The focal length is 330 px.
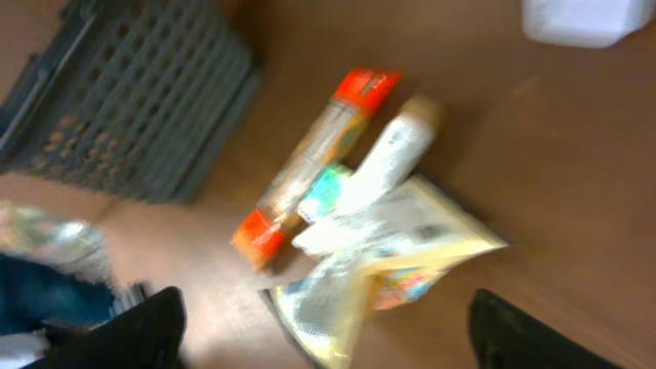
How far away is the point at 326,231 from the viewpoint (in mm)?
360

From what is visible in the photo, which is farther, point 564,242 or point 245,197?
point 245,197

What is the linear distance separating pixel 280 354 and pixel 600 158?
37.8 centimetres

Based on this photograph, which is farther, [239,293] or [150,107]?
[150,107]

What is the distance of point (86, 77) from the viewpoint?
18.14 inches

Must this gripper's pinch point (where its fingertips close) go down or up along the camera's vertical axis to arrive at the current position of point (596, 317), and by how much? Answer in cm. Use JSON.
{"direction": "down", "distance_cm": 6.5}

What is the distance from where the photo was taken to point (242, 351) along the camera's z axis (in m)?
0.420

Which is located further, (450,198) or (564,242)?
(450,198)

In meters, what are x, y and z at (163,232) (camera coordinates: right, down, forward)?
(-0.314, 0.095, 0.643)

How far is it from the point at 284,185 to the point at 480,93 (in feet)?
0.854

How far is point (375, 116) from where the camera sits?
0.450 m

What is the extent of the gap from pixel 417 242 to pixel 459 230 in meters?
0.038

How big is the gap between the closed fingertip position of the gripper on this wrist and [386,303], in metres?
0.258

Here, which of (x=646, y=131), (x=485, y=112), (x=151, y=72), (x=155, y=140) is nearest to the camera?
(x=646, y=131)

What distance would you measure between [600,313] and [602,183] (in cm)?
10.5

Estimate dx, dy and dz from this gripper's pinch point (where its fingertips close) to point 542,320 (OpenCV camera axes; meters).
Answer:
(0.174, 0.074, 0.168)

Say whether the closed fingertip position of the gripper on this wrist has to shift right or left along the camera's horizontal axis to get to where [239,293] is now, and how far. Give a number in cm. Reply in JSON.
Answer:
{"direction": "left", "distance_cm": 11.9}

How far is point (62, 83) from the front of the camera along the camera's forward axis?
44.4 centimetres

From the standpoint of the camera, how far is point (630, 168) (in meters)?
0.269

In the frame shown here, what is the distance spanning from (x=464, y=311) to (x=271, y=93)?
0.487 m

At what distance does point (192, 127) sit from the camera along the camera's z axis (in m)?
0.598

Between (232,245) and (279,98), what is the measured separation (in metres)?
0.269

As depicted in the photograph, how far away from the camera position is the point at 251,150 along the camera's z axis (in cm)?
58.3

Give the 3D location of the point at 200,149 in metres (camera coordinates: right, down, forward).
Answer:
(-0.234, -0.064, 0.624)

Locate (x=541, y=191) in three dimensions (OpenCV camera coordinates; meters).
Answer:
(0.197, 0.007, 0.300)

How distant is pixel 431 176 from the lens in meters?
0.369

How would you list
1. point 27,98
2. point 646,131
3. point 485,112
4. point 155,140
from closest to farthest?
point 646,131, point 485,112, point 27,98, point 155,140
